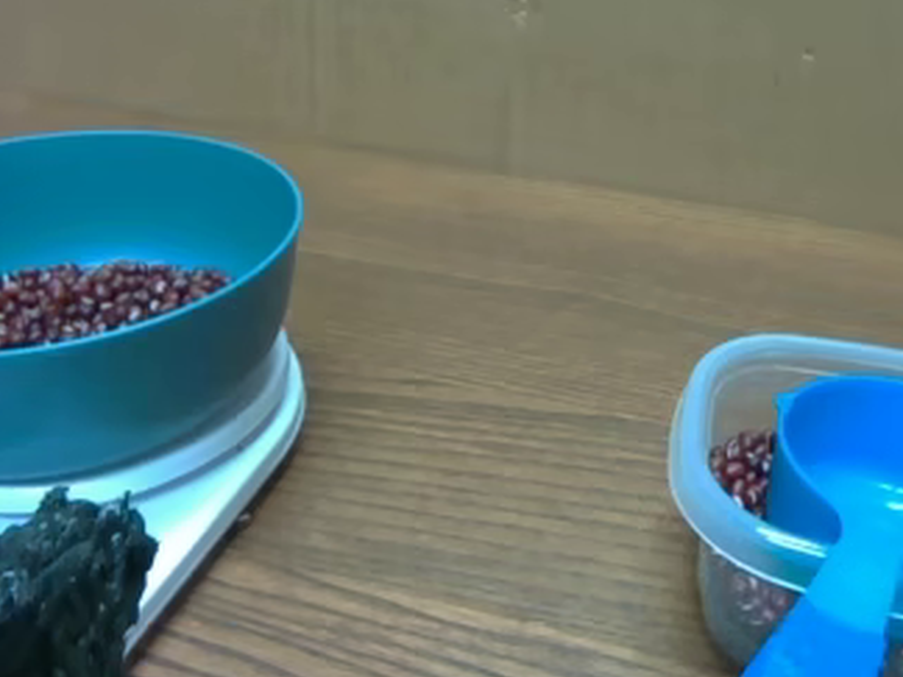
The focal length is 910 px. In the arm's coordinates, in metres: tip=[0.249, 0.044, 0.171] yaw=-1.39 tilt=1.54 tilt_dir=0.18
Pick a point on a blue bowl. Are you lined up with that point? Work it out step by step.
Blue bowl: pixel (40, 413)
Going straight down, the gripper lands: below the image
Gap right in the image ~ -0.151 m
Gap up in the image ~ 0.138 m
Image right, in the arm's axes = (cos(yaw), sin(yaw)) = (cos(-1.39), sin(-1.39)) = (0.180, -0.984)
Image up, in the arm's axes = (-sin(yaw), cos(yaw)) = (0.984, 0.180)
Move = gap right * image right + gap up * image up = -0.151 * (0.180, -0.984) + 0.138 * (0.984, 0.180) = (0.109, 0.173) m
Goal = tip + move = (0.249, 0.044) + (0.109, 0.173) = (0.358, 0.217) m
Distance to move = sqrt(0.109**2 + 0.173**2) = 0.204 m
Lined up (within 0.02 m)? 0.204 >= 0.02, so no
